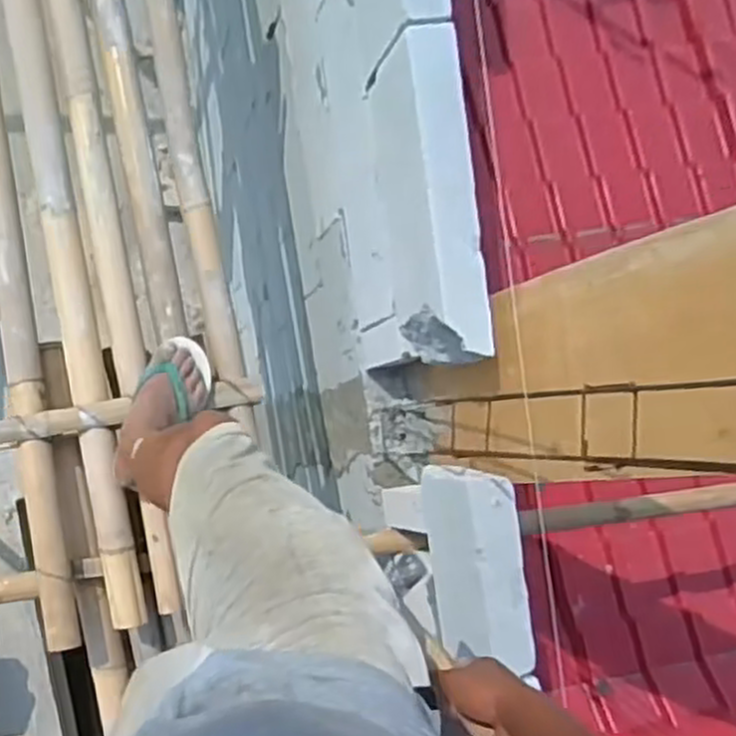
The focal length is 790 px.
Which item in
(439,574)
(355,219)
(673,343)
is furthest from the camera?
(355,219)

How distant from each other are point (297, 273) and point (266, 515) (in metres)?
1.30

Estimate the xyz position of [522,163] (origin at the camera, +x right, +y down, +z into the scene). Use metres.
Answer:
(0.425, -0.573, 2.545)

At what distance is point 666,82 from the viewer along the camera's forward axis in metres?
2.69

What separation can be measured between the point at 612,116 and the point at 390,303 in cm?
150.6

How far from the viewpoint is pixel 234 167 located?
2.54 metres

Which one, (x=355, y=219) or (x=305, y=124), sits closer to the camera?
(x=355, y=219)

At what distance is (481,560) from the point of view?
1221 millimetres

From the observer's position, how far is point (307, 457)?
6.705 ft

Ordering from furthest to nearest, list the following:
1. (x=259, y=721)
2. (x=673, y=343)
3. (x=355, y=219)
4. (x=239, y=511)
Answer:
(x=355, y=219), (x=673, y=343), (x=239, y=511), (x=259, y=721)

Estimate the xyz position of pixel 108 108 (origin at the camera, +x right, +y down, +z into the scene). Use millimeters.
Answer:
(-432, -424, 1334)

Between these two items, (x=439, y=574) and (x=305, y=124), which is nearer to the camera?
(x=439, y=574)

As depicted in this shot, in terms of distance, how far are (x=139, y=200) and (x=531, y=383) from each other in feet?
2.28

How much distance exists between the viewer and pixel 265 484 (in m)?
0.75

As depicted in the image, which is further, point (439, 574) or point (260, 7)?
point (260, 7)

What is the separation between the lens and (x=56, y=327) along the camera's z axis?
51.86 inches

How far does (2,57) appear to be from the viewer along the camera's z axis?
1313 millimetres

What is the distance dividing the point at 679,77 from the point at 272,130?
1348 millimetres

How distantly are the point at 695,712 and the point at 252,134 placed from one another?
1.86m

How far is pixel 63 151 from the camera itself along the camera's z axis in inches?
51.88

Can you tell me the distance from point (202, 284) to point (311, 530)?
2.479 feet

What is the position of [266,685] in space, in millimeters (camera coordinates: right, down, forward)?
(-78, 249, 591)

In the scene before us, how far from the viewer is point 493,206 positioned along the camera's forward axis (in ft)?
8.07
